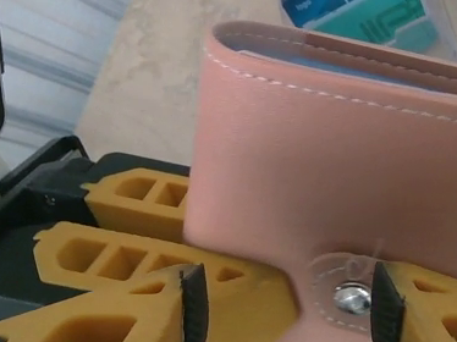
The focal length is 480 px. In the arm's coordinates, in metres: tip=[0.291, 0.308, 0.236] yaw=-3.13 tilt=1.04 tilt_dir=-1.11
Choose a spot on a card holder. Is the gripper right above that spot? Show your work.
Card holder: pixel (347, 154)
Spot straight below the gripper: (344, 291)
Gap right in the image ≈ 0.015 m
Gap up in the image ≈ 0.023 m
Image right, in the arm's axes = (cos(yaw), sin(yaw)) = (cos(-3.13), sin(-3.13)) = (-1.000, -0.012)
Image up, in the arm's axes = (-sin(yaw), cos(yaw)) = (0.012, -1.000)
Move = gap right × image right + gap up × image up = 0.015 × (-1.000, -0.012) + 0.023 × (0.012, -1.000) = (-0.015, -0.023) m
Target = tip + move = (0.291, 0.308) + (-0.015, -0.023) = (0.276, 0.285) m
Length of the move = √((-0.015)² + (-0.023)²) = 0.027 m
Lined up (within 0.02 m)? 0.027 ≥ 0.02, so no
